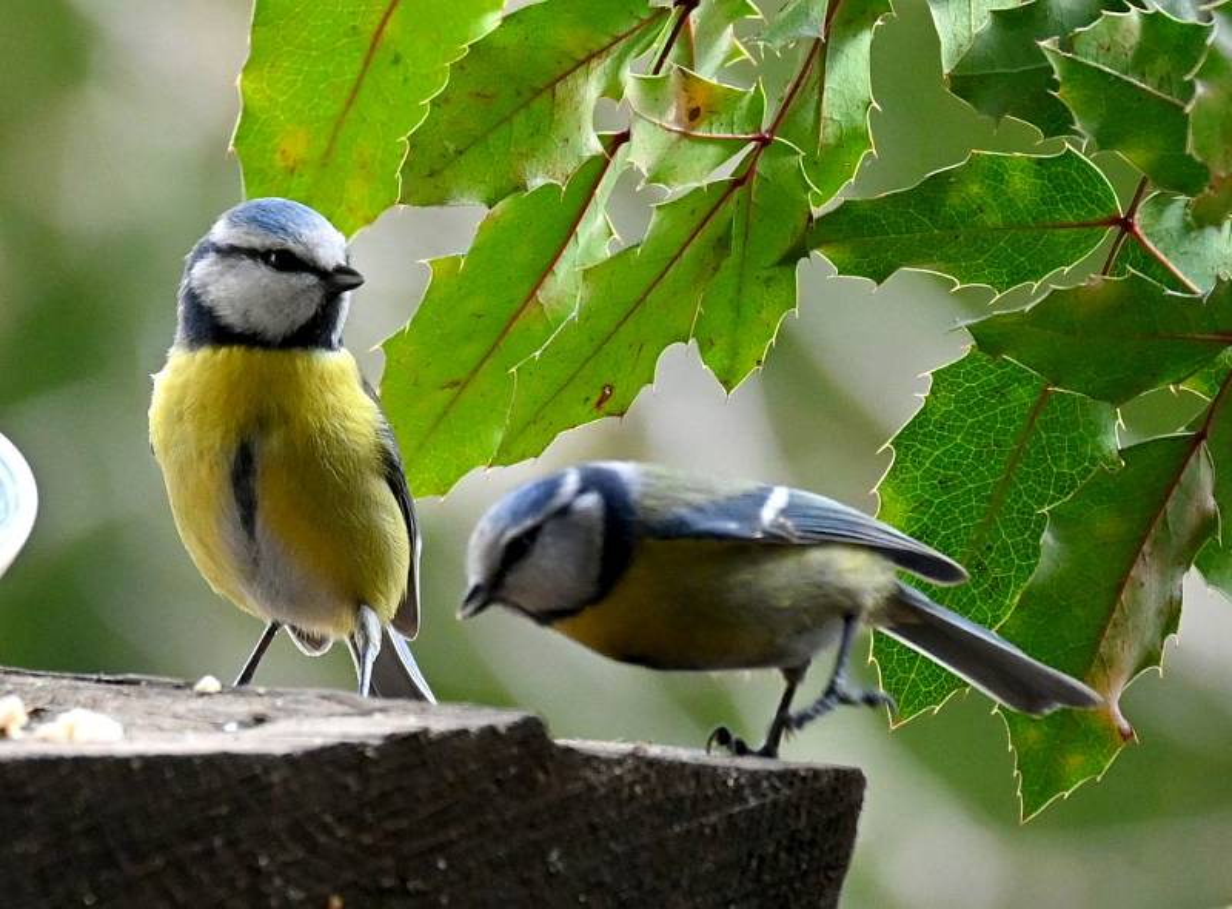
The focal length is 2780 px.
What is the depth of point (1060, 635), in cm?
50.3
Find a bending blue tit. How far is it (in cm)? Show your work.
Pixel: (732, 587)
Opposite edges: (478, 527), (1097, 694)
Size in pixels = √((1097 − 478)² + (694 − 527)²) = 641 px
Real size ≈ 10.8 cm
Distance from the camera = focal length × real size ÷ size in pixels = 2780 × 10.8 ÷ 641 = 46.8 cm
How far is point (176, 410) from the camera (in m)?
0.625
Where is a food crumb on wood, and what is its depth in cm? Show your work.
Pixel: (80, 727)
Opposite edges: (31, 732), (123, 727)
Size in pixels = √((123 − 31)² + (732 − 727)²) = 92 px
Real size ≈ 1.4 cm
Distance from the camera = focal length × real size ÷ size in pixels = 2780 × 1.4 ÷ 92 = 42.3 cm
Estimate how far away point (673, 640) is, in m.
0.465
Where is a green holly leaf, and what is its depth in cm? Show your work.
Pixel: (1106, 601)
Opposite edges: (1026, 817), (1168, 438)
Size in pixels = √((1168 − 1026)² + (817 − 438)²) = 405 px
Real size ≈ 7.3 cm
Distance from the camera = focal length × real size ÷ size in pixels = 2780 × 7.3 ÷ 405 = 50.1 cm
